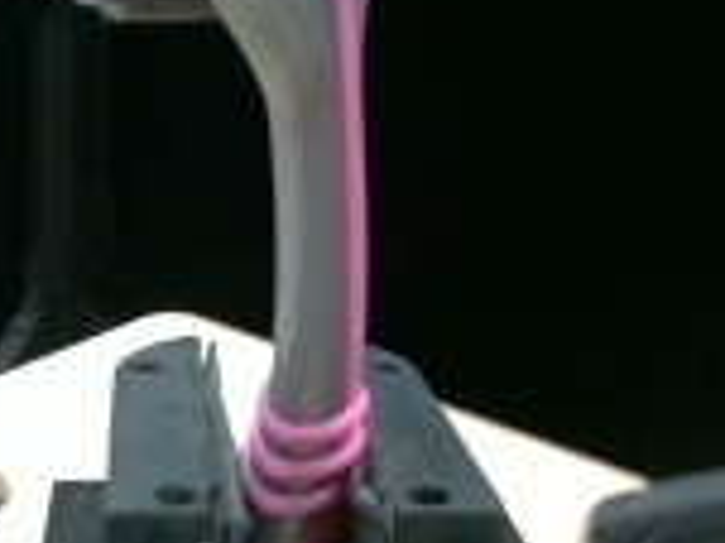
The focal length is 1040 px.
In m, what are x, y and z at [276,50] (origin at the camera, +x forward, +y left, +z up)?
(0.073, 0.006, 0.015)

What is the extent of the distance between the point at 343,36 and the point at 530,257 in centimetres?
113.9

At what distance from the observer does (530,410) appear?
1.237 metres

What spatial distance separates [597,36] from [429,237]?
0.284 metres

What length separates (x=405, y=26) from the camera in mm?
1220

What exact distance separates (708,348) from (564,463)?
23.90 inches

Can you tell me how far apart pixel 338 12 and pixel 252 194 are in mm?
1317

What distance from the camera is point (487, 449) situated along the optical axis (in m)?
0.569

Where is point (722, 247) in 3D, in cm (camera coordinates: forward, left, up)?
(109.8, -34.1, 2.0)

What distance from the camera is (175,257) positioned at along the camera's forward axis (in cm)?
147.5

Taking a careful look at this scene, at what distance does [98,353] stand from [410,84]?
688 millimetres

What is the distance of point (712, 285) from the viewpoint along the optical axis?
1.107 meters

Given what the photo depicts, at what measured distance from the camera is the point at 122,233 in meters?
1.522

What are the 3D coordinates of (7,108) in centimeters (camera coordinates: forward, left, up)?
(143.8, 50.6, 23.4)

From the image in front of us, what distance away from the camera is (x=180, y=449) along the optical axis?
84mm

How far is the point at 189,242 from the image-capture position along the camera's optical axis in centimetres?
145.7

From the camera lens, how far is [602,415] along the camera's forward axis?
1194 millimetres
